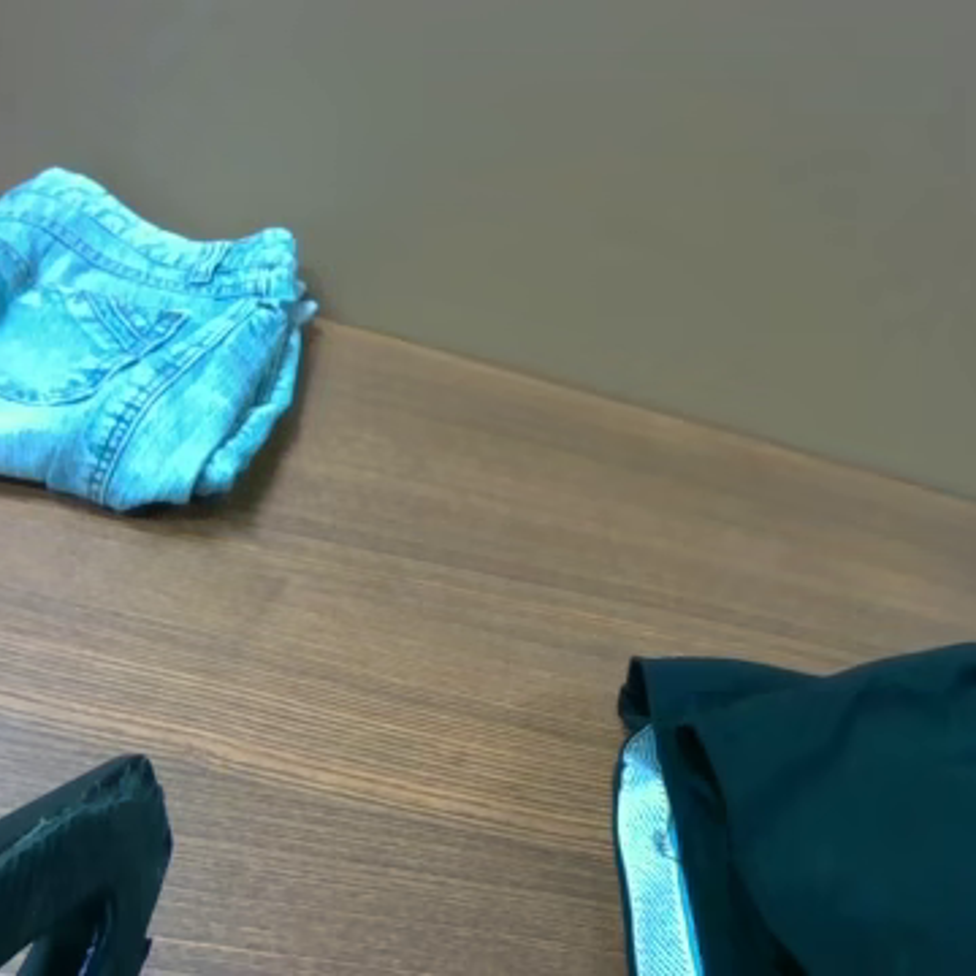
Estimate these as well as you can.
<question>Say whether the arm needs to shift left or right to align with the blue garment located at [44, 342].</question>
<answer>left</answer>
<question>Tell me how much farther the gripper must advance to line up with the blue garment located at [44, 342].</question>
<answer>337 millimeters</answer>
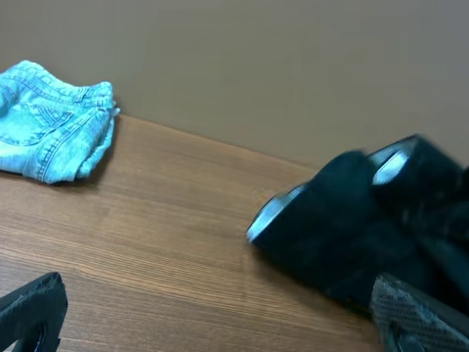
<question>Say whether the arm needs to shift left or right to align with the blue garment located at [23, 123].</question>
<answer>left</answer>
<question>Tell me how much farther the gripper must advance to line up with the blue garment located at [23, 123].</question>
<answer>336 millimeters</answer>
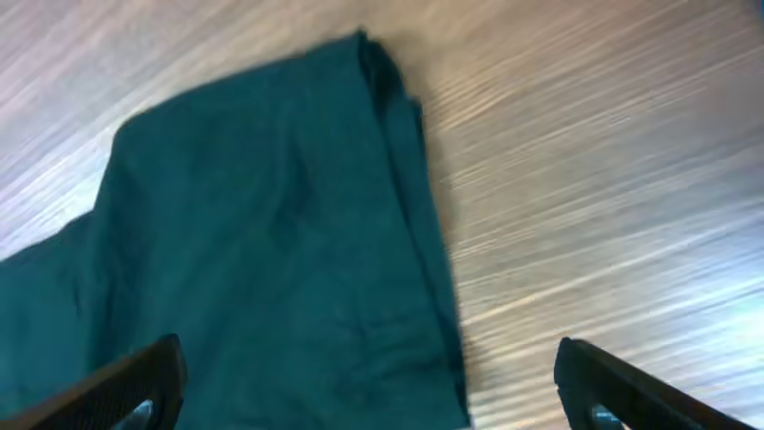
<question>Say whether the arm needs to shift left or right to align with the dark cloth located at [256, 243].</question>
<answer>left</answer>
<question>Tell me how much farther the gripper must advance to line up with the dark cloth located at [256, 243].</question>
<answer>180 millimeters</answer>
